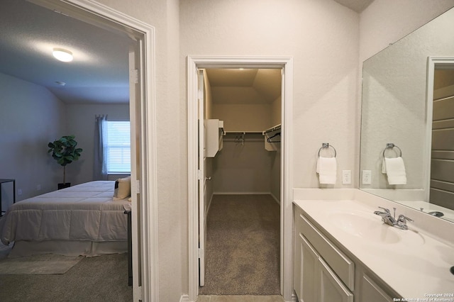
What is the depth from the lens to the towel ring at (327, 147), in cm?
151.7
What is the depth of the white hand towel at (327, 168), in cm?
147.9
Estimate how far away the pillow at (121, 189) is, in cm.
233.2
